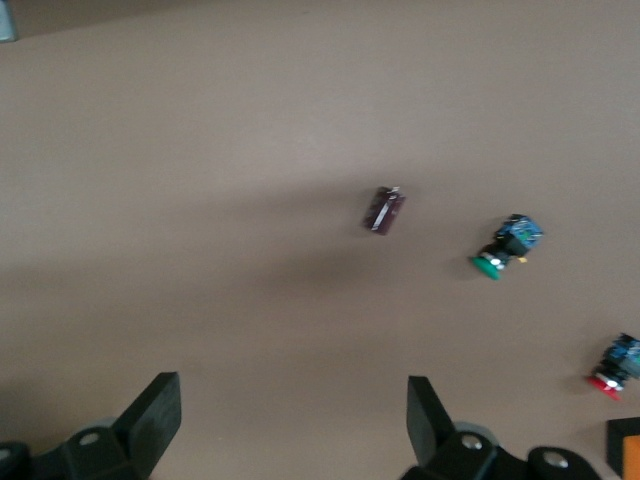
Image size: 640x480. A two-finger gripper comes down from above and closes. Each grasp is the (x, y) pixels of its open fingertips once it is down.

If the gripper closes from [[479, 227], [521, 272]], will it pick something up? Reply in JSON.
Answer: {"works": true}

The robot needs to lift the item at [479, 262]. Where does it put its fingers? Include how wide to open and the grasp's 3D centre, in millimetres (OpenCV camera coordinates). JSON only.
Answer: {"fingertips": [[490, 227], [521, 263]], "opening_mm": 61, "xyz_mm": [221, 5, 464]}

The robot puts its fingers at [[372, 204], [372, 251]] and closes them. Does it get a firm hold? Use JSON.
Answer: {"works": false, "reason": "finger_hits_object"}

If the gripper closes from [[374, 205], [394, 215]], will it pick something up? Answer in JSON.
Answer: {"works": false, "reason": "too_narrow"}

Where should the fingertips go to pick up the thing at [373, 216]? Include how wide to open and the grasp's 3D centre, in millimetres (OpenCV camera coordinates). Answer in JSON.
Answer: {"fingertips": [[364, 200], [404, 220]], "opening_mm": 54, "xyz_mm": [73, -36, 459]}

